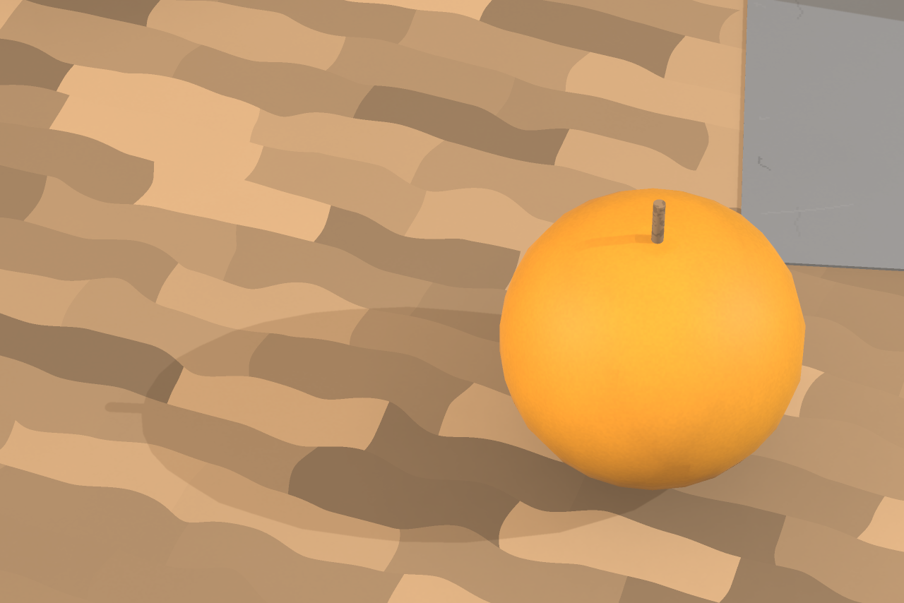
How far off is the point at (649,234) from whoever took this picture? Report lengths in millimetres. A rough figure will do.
Its depth is about 674 mm.
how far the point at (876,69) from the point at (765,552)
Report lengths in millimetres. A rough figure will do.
Roughly 152 mm.
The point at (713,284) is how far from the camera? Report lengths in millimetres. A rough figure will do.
I'd say 668 mm.
